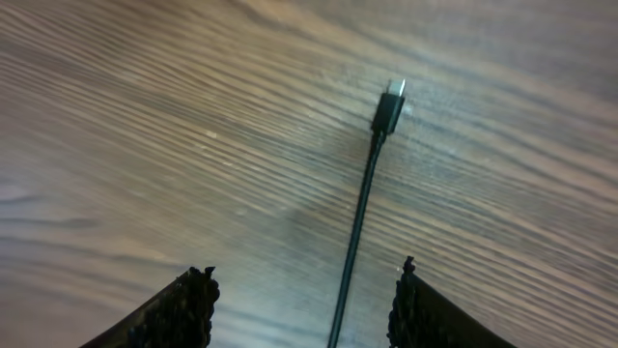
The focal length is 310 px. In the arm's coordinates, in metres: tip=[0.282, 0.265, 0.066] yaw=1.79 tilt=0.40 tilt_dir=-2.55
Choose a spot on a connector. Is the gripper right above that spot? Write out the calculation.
Connector: at (391, 100)
Going straight down, the gripper lands at: (328, 226)
Offset right in the picture ≈ 0.033 m
Offset up in the picture ≈ 0.069 m
Picture right, in the arm's axes = (cos(yaw), sin(yaw)) = (cos(1.79), sin(1.79)) = (-0.217, 0.976)
Picture up, in the arm's axes = (-sin(yaw), cos(yaw)) = (-0.976, -0.217)
Move = offset right × picture right + offset up × picture up = 0.033 × (-0.217, 0.976) + 0.069 × (-0.976, -0.217) = (-0.075, 0.017) m
Goal = tip + move = (0.282, 0.265) + (-0.075, 0.017) = (0.207, 0.282) m
Distance to move = √((-0.075)² + 0.017²) = 0.077 m
Lined up (within 0.02 m)? 0.077 ≥ 0.02, so no
